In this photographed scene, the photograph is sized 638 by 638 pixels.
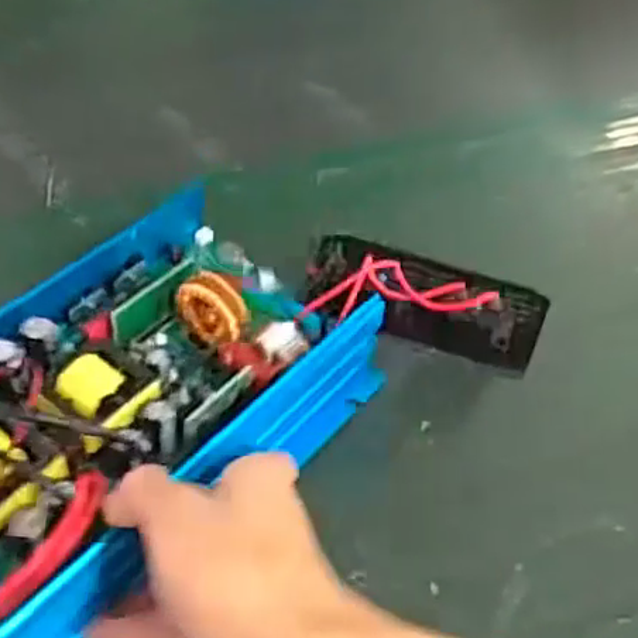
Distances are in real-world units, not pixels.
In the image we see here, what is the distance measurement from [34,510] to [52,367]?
0.261 ft

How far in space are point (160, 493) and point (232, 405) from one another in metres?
0.096

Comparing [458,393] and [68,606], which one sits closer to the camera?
[68,606]

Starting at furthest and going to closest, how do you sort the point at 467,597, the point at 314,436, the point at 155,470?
the point at 314,436
the point at 467,597
the point at 155,470

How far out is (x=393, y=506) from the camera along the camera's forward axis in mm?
440

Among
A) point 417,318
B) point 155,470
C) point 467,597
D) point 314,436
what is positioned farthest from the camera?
point 417,318

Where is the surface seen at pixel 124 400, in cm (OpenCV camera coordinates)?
(-9.4, 3.9, 40.1)

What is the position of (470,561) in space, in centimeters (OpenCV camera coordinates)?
(7.2, 11.5, 41.5)

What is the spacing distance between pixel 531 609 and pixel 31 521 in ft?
0.760

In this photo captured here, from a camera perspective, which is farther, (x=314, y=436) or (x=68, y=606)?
(x=314, y=436)

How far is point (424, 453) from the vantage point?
459 millimetres

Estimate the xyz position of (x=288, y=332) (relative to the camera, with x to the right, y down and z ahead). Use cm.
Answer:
(-1.6, 0.7, 43.6)

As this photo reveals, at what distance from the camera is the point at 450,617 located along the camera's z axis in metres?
0.396

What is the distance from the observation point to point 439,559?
0.418 metres

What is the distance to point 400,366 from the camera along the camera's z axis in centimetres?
49.0

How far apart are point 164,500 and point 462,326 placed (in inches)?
8.94

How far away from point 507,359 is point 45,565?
0.273m

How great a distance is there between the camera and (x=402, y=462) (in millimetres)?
456

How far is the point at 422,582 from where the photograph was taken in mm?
409

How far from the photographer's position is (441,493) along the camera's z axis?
0.444 meters

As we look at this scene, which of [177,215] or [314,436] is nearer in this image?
[314,436]

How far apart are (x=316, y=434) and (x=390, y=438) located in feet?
0.136

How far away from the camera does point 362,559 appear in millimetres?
417
